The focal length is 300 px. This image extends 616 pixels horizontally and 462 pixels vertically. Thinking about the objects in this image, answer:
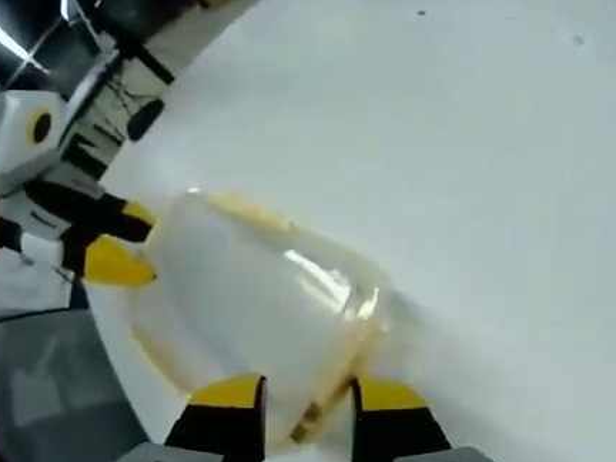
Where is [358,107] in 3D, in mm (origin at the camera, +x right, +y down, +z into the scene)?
(50, -121, 277)

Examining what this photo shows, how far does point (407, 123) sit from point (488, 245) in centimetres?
12.9

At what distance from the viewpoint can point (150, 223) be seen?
0.741ft

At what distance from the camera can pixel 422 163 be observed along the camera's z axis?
221mm

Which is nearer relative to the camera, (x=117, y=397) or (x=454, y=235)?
(x=454, y=235)

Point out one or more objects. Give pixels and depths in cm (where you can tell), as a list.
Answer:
- yellow latch (305,424)
- table (528,99): 19.6 cm
- container (257,291)

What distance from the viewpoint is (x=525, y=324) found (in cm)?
14.3

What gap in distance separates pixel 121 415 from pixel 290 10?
71.9 centimetres

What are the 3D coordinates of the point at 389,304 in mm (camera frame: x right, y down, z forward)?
(54, 48, 190)

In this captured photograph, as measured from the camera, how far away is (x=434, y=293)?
180mm

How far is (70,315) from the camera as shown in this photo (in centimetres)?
34.2

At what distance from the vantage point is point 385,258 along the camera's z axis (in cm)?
20.4

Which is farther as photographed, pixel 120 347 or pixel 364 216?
pixel 120 347

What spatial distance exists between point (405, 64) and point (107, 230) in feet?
1.088

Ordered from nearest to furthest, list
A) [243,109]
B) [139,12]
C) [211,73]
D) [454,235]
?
1. [454,235]
2. [243,109]
3. [211,73]
4. [139,12]

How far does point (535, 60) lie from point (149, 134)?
617 mm

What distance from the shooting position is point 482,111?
8.40 inches

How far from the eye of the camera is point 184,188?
35.2cm
